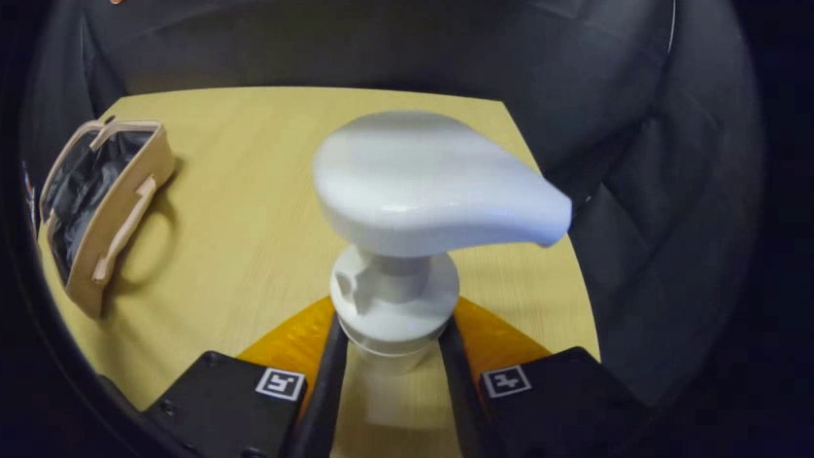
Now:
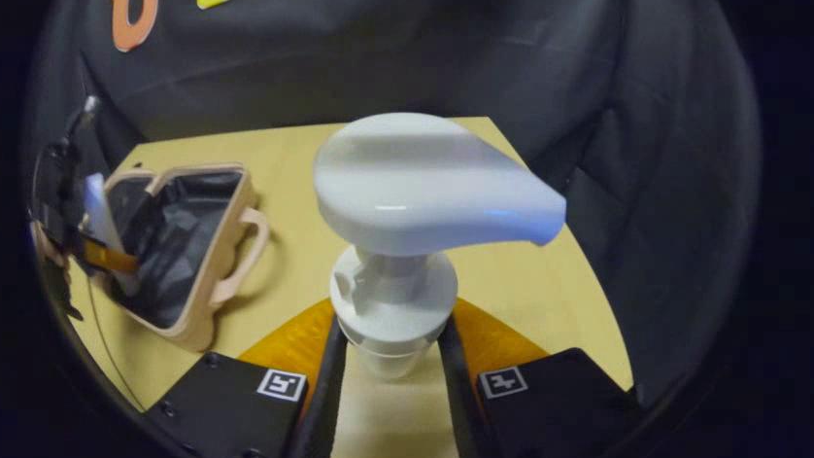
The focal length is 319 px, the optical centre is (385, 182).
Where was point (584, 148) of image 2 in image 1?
[616, 162]
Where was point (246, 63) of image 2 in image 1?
[218, 11]
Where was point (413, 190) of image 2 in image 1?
moved
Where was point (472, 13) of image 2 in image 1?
out of view
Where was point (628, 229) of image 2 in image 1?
[651, 267]
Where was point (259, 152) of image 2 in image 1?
[212, 111]
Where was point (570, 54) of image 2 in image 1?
[616, 36]
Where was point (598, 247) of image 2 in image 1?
[611, 280]
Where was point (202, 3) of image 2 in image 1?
out of view
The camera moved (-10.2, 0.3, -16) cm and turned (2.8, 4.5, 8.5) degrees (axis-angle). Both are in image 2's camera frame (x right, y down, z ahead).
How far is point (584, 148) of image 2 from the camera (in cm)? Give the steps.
Same point in image 1: (616, 162)
Lens distortion: too large to triangulate
Estimated depth ≈ 87.1 cm
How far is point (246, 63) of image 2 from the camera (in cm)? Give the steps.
Same point in image 1: (218, 11)
Lens distortion: too large to triangulate
Estimated depth ≈ 62.8 cm
